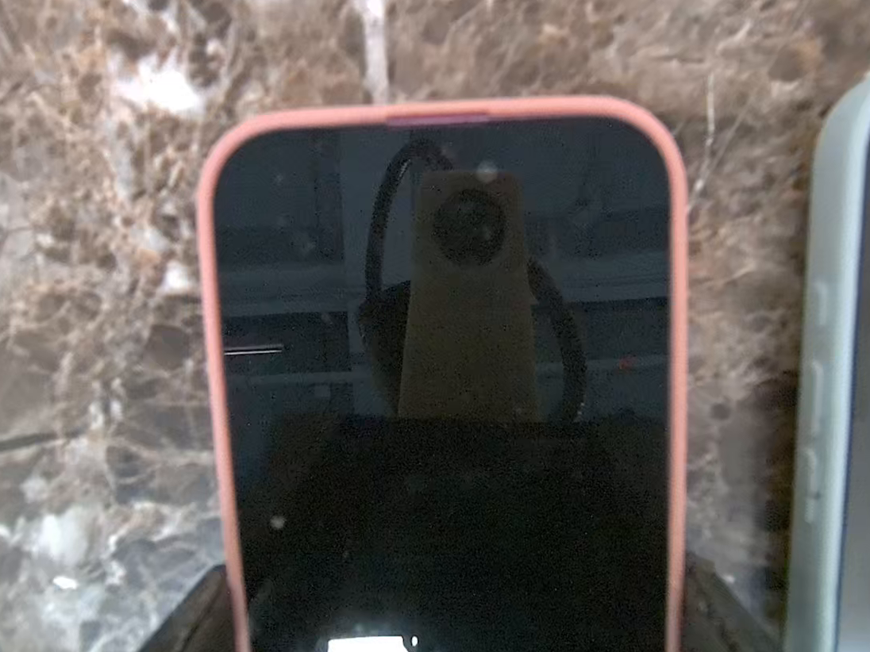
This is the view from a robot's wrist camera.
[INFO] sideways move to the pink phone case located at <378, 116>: Left by 1.2 cm
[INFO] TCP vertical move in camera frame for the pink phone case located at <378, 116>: Up
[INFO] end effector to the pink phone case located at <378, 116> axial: 2.4 cm
